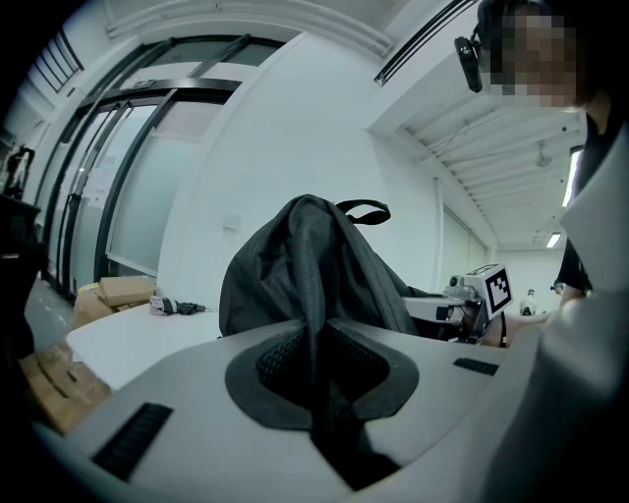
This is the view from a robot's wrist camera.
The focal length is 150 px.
At what distance from the camera does point (371, 184) appear?
Answer:
114.0 centimetres
At what distance from the camera does point (349, 133) appear?
Answer:
108.8 centimetres
At what distance from the camera does point (451, 242) appear?
Answer:
190.8 centimetres
